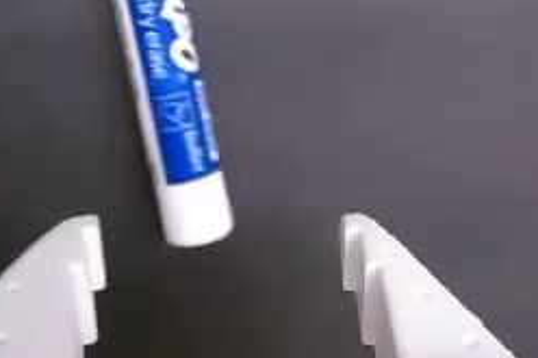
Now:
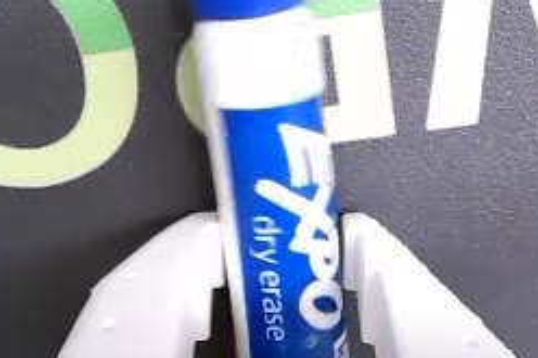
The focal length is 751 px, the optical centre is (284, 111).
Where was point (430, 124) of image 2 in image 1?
out of view
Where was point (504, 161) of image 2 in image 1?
out of view
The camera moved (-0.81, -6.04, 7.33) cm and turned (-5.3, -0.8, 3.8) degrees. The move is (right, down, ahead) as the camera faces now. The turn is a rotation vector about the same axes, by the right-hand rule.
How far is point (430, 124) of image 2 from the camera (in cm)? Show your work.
Same point in image 1: out of view, so can't triangulate
Depth by eye: about 11.6 cm
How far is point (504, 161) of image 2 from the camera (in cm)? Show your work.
Same point in image 1: out of view, so can't triangulate
Depth by eye: about 11.8 cm
